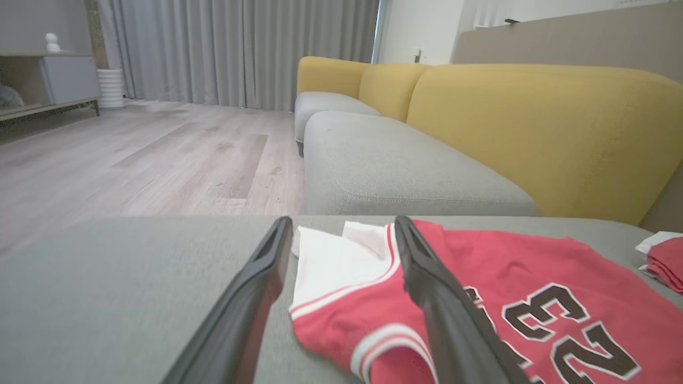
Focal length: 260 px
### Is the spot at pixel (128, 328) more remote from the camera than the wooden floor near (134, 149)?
no

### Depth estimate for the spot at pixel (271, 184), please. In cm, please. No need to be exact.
133

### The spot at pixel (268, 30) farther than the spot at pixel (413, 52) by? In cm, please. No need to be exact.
80

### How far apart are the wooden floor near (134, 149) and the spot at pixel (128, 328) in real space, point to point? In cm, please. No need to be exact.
179

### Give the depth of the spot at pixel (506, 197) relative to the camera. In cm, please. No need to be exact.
64

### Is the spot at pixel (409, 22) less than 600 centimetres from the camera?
yes

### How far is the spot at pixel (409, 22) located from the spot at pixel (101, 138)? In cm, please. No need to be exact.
255

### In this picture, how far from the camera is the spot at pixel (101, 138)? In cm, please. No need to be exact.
164

